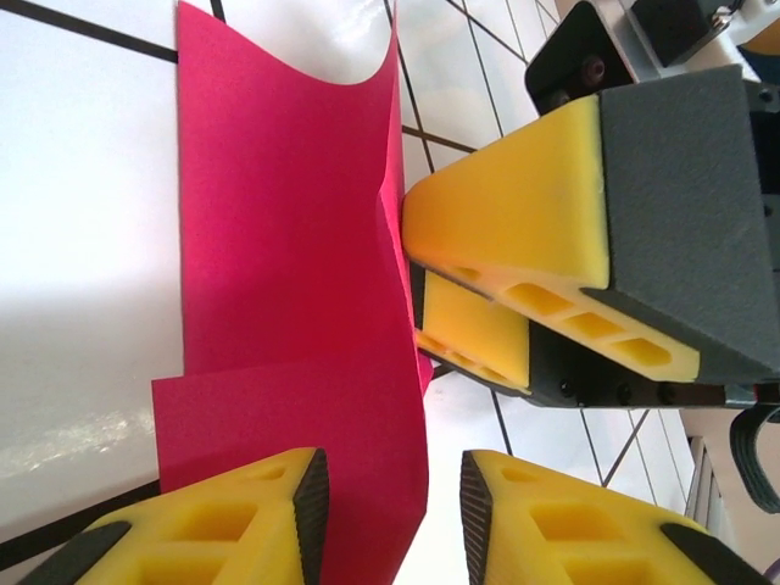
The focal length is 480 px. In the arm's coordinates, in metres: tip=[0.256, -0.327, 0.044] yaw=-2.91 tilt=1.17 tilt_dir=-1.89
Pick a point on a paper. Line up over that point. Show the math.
Paper: at (301, 356)
Going straight down, the gripper lands at: (276, 479)
Offset right in the image: about 0.001 m
Offset up in the image: about 0.030 m
Image right, in the arm's axes = (cos(yaw), sin(yaw)) = (cos(-2.91), sin(-2.91)) = (-0.973, -0.230)
Image up, in the arm's axes = (-sin(yaw), cos(yaw)) = (0.230, -0.973)
Move = offset right * image right + offset up * image up = 0.001 * (-0.973, -0.230) + 0.030 * (0.230, -0.973) = (0.006, -0.029) m
Target = tip + move = (0.256, -0.327) + (0.006, -0.029) = (0.262, -0.356) m
Distance to move = sqrt(0.006^2 + (-0.029)^2) = 0.030 m
Lined up to begin with (within 0.02 m)? 0.030 >= 0.02, so no
